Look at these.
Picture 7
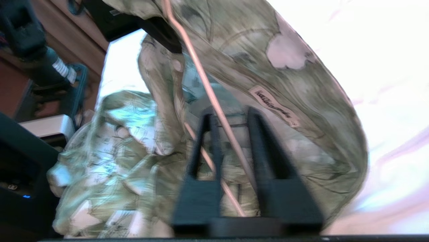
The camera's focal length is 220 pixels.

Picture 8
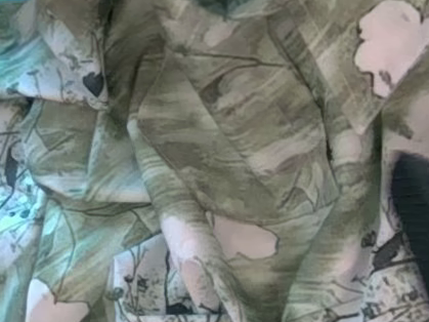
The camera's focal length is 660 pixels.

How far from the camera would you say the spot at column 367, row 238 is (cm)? 30.4 cm.
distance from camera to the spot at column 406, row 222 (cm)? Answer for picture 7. 18.5 cm.
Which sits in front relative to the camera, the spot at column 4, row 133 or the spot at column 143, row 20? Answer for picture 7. The spot at column 143, row 20.
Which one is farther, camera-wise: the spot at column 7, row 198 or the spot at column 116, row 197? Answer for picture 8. The spot at column 7, row 198.
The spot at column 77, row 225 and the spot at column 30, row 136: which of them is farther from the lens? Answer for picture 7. The spot at column 30, row 136.
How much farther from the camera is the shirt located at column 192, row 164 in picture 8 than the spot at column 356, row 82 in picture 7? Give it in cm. 6.4 cm.
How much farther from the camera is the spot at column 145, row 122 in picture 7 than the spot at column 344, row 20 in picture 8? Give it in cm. 6.4 cm.
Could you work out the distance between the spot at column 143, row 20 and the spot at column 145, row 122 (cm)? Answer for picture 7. 19.0 cm.
